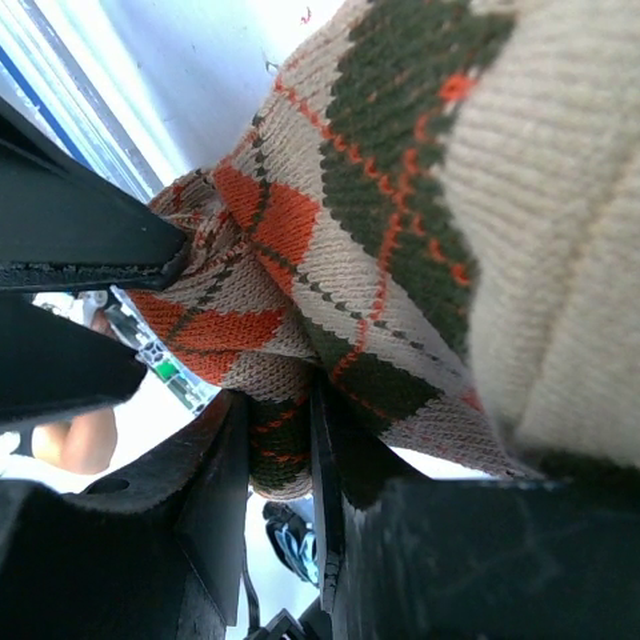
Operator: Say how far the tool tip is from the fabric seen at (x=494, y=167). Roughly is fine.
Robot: 4 inches
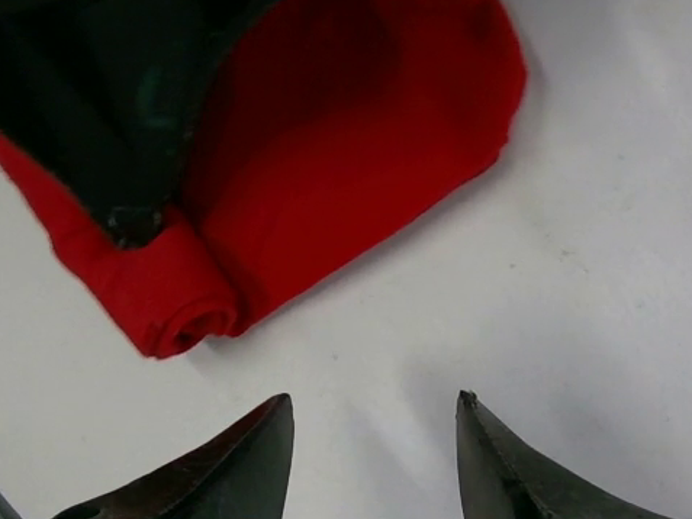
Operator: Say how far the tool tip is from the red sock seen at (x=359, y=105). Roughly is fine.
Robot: 4 inches
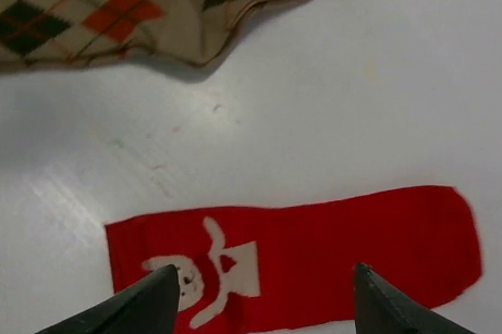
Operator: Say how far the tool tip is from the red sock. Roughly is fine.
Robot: 5 inches
